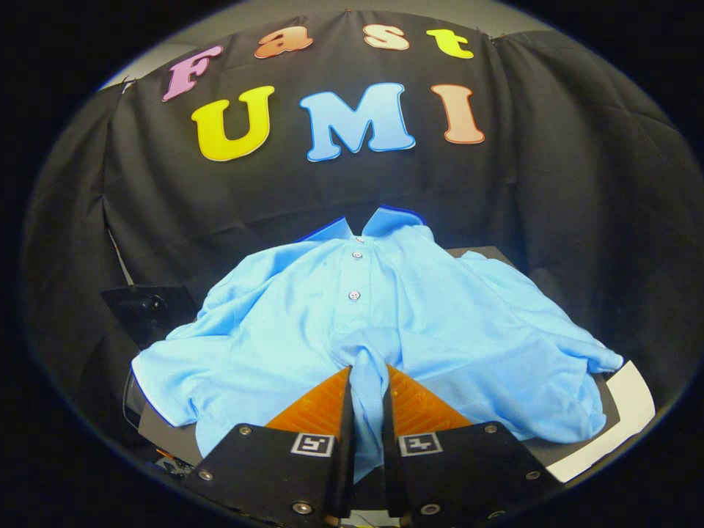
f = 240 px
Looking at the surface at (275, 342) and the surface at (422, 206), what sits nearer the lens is the surface at (275, 342).
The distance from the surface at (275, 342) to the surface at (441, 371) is 4.6 in.
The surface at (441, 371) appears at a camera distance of 4.7 in.
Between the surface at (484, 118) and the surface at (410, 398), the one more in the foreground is the surface at (410, 398).
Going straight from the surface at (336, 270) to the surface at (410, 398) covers 6.0 in.
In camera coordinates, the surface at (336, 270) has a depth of 8.9 in.
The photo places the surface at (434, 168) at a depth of 28.5 in.
